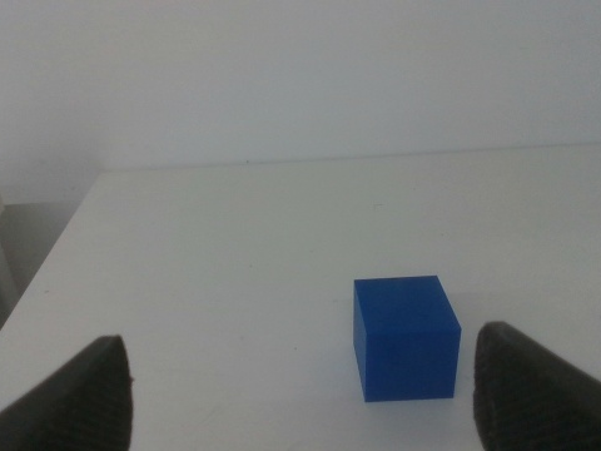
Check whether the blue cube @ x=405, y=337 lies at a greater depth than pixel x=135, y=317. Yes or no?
no

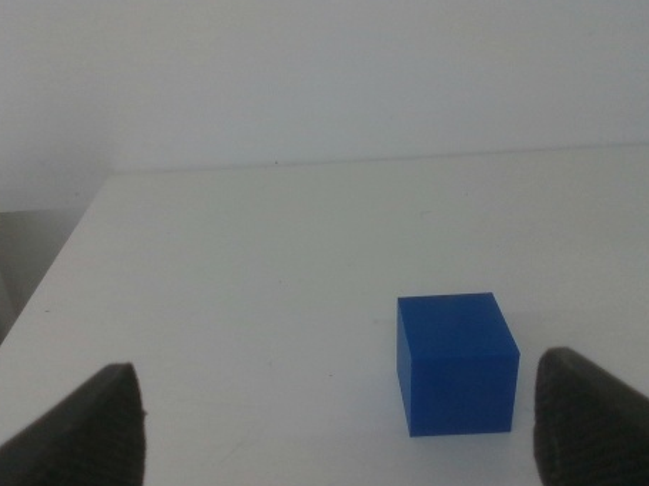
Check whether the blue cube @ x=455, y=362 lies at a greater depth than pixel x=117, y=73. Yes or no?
no

